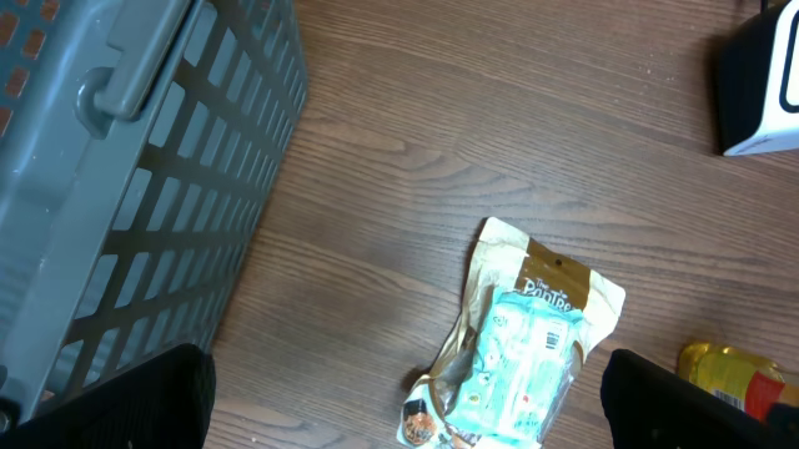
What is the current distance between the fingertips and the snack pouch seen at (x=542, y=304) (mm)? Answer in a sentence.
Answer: The gap between the jaw tips and the snack pouch seen at (x=542, y=304) is about 284 millimeters.
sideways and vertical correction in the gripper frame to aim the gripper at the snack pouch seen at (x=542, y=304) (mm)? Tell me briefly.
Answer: Move the gripper 122 millimeters right and 143 millimeters down.
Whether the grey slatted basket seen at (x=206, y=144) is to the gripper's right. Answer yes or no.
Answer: No
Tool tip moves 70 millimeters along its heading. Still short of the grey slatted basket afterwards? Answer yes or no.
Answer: Yes
